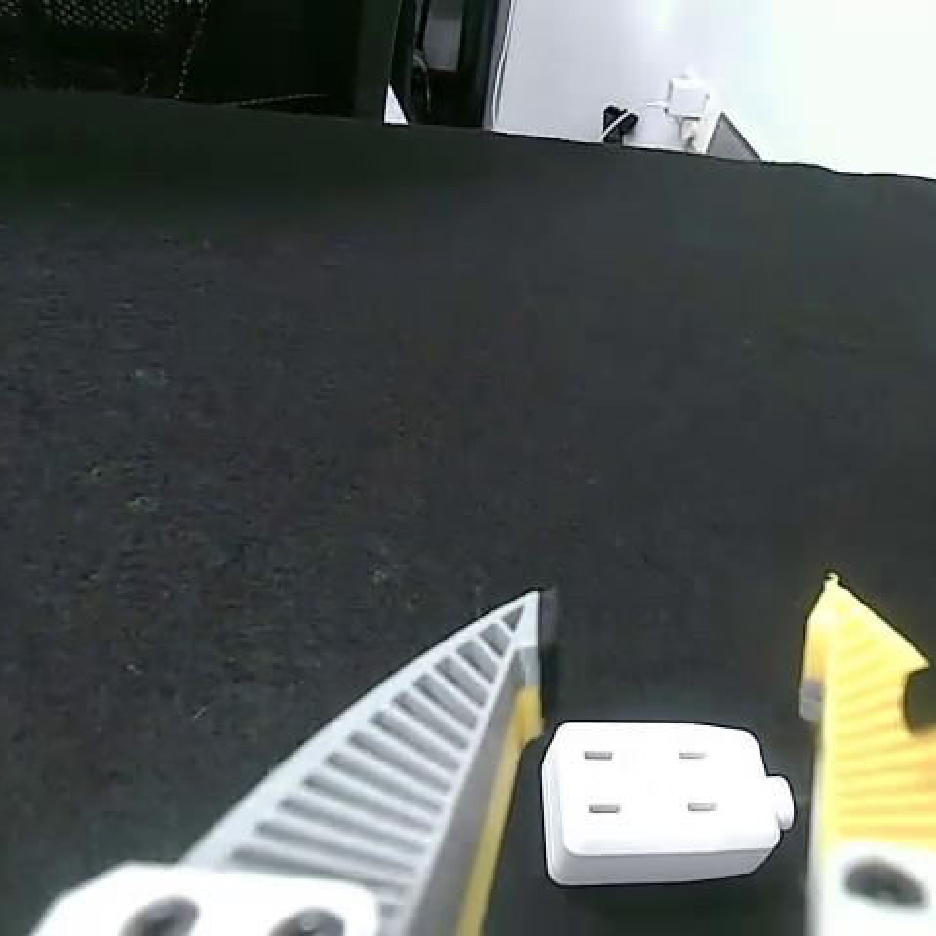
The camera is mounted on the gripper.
I'd like the distance from the camera to the outlet socket. I need it in centimeters.
Answer: 18.8
how long the outlet socket is? I need it in centimeters.
Answer: 5.6
